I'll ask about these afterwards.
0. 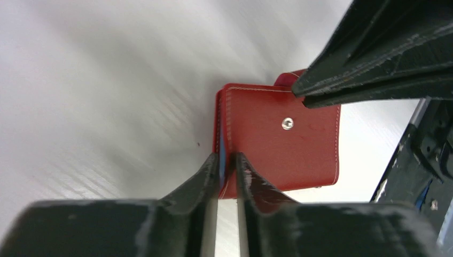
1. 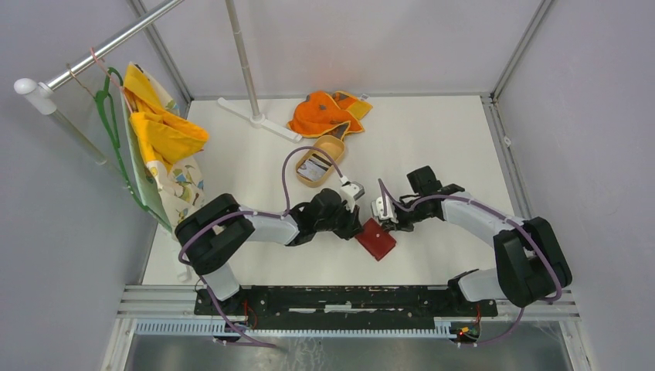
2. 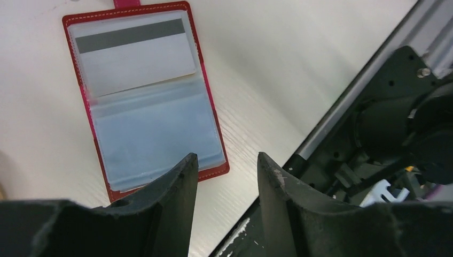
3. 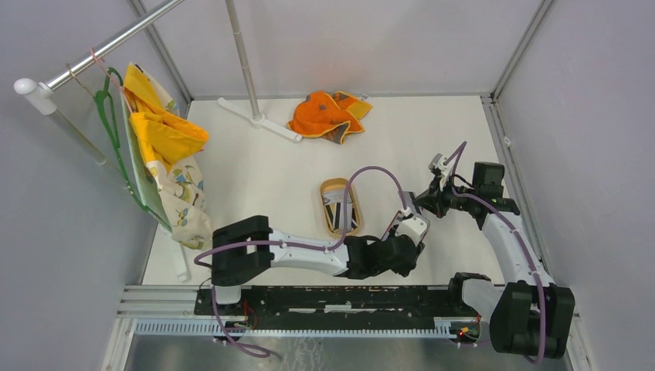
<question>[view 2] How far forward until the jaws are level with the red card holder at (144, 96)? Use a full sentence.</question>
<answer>In the gripper's forward direction, the gap from the tips to the red card holder at (144, 96) measures 2.4 inches.</answer>
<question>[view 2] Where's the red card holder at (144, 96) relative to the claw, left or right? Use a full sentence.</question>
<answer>With respect to the fingers, the red card holder at (144, 96) is located on the left.</answer>
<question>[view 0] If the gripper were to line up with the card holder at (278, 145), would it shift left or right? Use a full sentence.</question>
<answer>Measured against the claw, the card holder at (278, 145) lies right.</answer>
